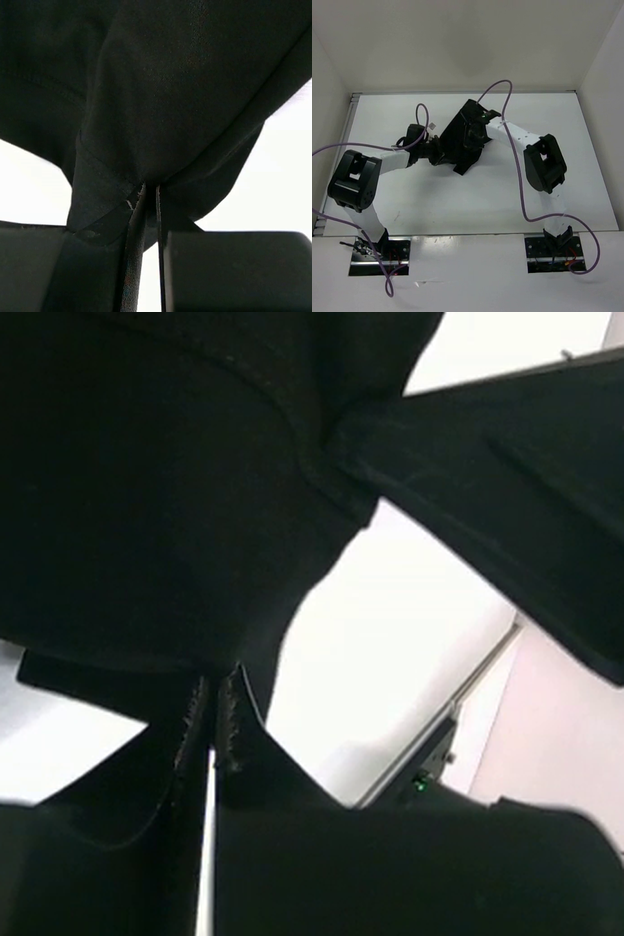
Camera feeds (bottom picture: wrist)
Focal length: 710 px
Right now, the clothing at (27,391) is 6.5 cm from the gripper tips.
